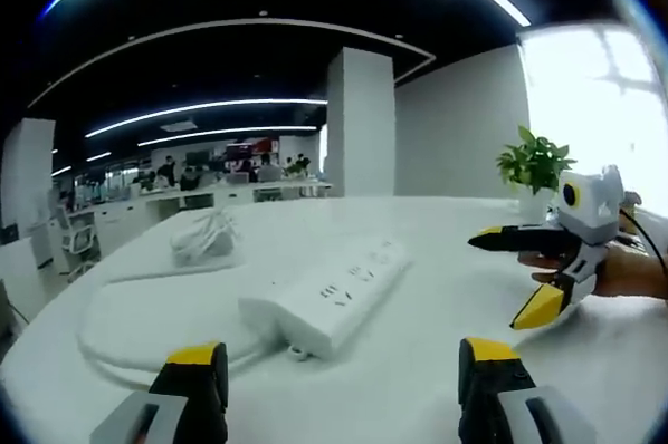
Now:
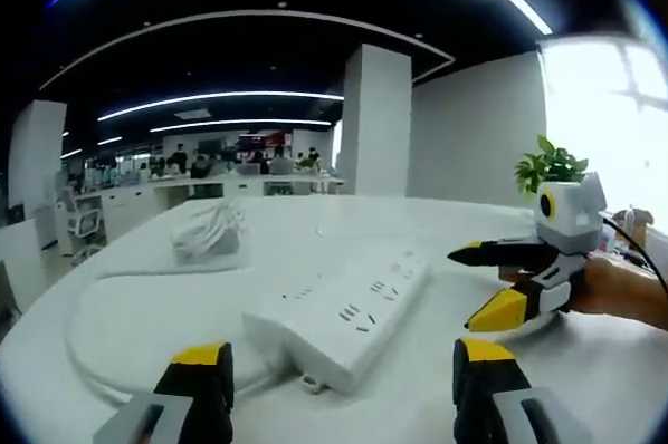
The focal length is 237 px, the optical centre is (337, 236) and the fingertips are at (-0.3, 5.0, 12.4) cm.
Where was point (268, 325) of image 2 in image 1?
[262, 306]
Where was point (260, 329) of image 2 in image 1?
[254, 312]
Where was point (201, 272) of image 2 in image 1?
[200, 272]
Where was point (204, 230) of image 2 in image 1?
[201, 233]
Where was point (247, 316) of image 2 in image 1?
[243, 301]
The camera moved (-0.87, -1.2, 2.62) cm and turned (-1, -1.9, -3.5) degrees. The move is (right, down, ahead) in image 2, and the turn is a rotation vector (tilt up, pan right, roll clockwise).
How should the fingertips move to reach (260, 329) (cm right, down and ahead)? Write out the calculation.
In image 1: (254, 312)
Lens distortion: too large to triangulate
Depth by eye ≈ 14.1 cm
Right of the camera ≈ -5.0 cm
Down from the camera ≈ 6.1 cm
From the fingertips = (right, down, depth) − fingertips = (-5.0, 6.1, 14.1) − (-0.3, 5.0, 12.4) = (-4.7, 1.1, 1.7) cm
Between the fingers? no
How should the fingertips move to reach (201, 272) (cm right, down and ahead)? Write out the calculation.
In image 1: (200, 272)
Lens distortion: too large to triangulate
Depth by eye ≈ 24.4 cm
Right of the camera ≈ -16.0 cm
Down from the camera ≈ 4.3 cm
From the fingertips = (right, down, depth) − fingertips = (-16.0, 4.3, 24.4) − (-0.3, 5.0, 12.4) = (-15.7, -0.7, 12.0) cm
Between the fingers? no
